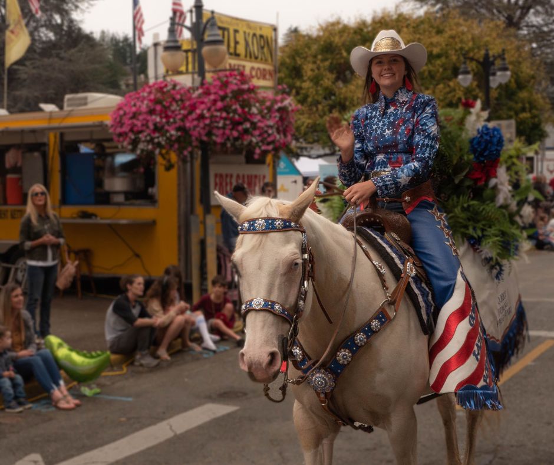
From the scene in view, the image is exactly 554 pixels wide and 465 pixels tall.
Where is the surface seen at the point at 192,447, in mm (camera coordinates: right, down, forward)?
(-694, 1757, 6137)

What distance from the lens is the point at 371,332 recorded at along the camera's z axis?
3410 mm

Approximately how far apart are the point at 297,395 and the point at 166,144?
24.1 feet

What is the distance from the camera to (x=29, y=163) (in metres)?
13.7

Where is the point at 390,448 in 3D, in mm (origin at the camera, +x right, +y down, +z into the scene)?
(901, 1716, 5945)

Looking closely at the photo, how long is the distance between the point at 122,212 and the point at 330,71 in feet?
65.1

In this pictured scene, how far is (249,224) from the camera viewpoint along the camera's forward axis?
2932mm

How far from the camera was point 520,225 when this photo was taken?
509cm

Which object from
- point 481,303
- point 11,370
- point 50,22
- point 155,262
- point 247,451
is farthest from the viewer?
point 50,22

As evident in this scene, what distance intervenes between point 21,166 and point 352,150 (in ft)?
36.5

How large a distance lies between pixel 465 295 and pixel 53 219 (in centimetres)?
719

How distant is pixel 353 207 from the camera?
370cm

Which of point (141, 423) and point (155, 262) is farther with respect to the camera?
point (155, 262)

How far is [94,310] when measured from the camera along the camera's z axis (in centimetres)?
1205

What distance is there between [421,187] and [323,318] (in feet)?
3.36

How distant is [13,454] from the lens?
238 inches

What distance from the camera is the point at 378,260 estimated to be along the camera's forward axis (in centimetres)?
365

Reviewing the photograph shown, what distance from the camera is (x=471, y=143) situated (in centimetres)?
481

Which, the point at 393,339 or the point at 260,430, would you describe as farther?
the point at 260,430

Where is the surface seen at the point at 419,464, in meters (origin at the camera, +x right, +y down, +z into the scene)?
(1.06, 1.72, 5.57)

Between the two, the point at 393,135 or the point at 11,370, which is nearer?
the point at 393,135

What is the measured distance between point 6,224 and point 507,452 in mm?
10530

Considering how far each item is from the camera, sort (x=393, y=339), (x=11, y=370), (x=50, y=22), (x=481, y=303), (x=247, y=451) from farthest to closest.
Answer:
(x=50, y=22), (x=11, y=370), (x=247, y=451), (x=481, y=303), (x=393, y=339)
